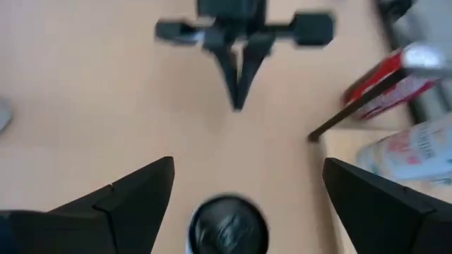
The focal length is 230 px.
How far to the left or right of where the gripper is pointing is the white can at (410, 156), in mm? My estimate is 170 millimetres to the right.
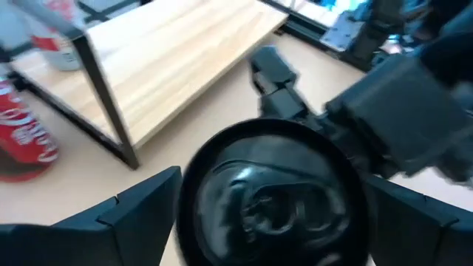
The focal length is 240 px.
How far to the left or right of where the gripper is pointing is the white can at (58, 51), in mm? My estimate is 215 millimetres to the left.
